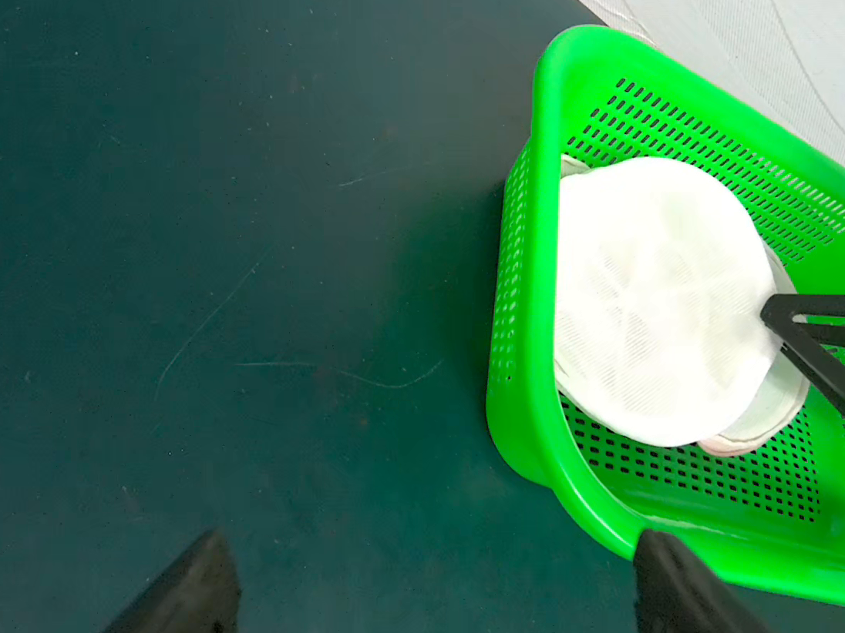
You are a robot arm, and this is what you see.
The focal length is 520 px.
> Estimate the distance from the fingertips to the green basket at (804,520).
38.5 cm.
